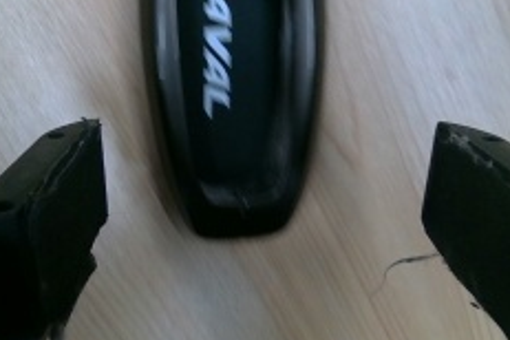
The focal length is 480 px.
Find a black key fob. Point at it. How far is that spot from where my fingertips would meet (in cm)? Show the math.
Where the fingertips would meet: pixel (264, 171), depth ≈ 11.2 cm
Black key fob: pixel (232, 5), depth ≈ 10.8 cm
Forward = object depth − fingertip depth = 10.8 − 11.2 = -0.4 cm
Right of the fingertips ≈ -0.7 cm
Down from the fingertips ≈ -3.8 cm
Total distance = √(forward² + right² + down²) = √((-0.4)² + (-0.7)² + (-3.8)²) = 3.9 cm
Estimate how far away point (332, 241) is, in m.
0.14
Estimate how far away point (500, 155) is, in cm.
8.3
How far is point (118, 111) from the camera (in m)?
0.12
